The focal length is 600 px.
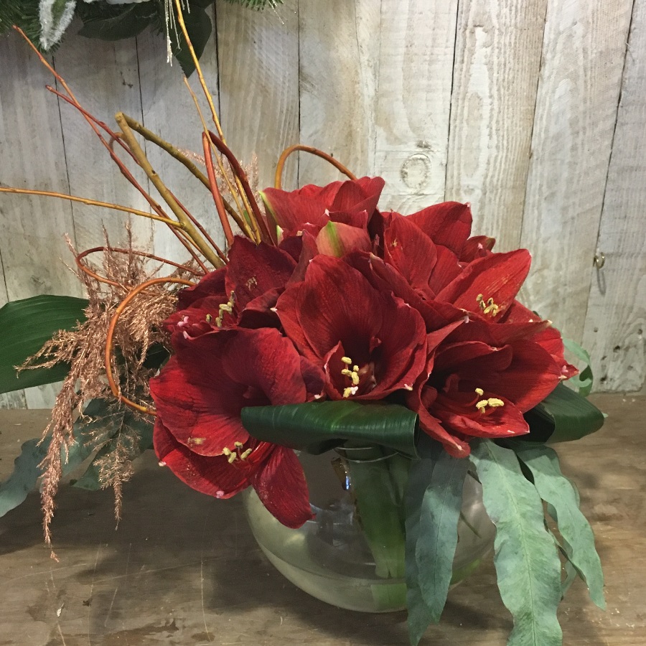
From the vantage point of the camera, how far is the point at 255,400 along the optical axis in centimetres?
50

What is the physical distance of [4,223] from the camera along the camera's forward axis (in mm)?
976

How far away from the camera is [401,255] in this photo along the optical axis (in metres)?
0.52

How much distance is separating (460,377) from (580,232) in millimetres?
640

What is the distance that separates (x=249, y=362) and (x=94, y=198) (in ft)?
2.05

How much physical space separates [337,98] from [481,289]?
0.54 m

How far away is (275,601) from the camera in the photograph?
26.8 inches

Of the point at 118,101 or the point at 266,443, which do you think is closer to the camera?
the point at 266,443

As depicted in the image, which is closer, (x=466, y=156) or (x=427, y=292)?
(x=427, y=292)

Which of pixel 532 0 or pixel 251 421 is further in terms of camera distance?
pixel 532 0

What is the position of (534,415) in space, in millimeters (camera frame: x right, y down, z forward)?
(190, 83, 543)

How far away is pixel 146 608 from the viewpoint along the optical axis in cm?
67

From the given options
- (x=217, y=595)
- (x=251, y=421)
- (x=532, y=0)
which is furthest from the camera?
(x=532, y=0)

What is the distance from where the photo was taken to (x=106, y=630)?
0.64 metres

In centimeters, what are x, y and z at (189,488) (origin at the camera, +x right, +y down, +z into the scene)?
(-19, 24, 87)

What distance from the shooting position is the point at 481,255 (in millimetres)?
562

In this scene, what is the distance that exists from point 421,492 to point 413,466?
0.02m

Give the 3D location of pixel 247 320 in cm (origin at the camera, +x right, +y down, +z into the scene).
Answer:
(-6, 0, 51)

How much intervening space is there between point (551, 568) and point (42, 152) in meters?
0.89

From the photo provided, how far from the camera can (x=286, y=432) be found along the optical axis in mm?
453

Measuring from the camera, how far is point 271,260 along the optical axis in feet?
1.73

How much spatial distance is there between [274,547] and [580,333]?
0.73 meters

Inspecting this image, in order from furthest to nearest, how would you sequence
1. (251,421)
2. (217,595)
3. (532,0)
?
1. (532,0)
2. (217,595)
3. (251,421)
